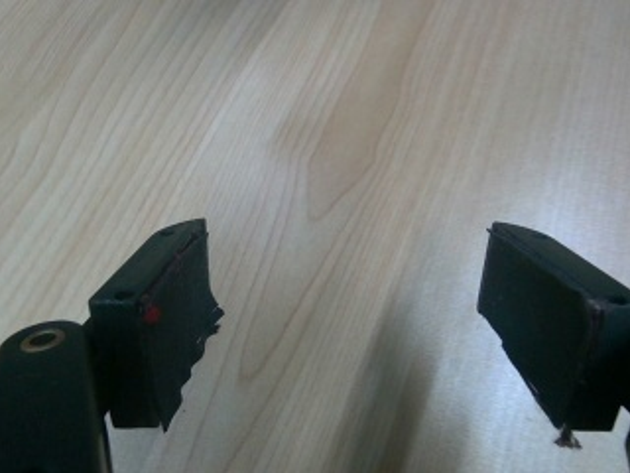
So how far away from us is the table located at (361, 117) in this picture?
Approximately 169mm
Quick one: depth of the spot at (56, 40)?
Approximately 197mm
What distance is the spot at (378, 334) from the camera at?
Approximately 135mm
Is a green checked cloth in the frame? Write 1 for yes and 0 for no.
0
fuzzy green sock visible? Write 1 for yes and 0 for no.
0
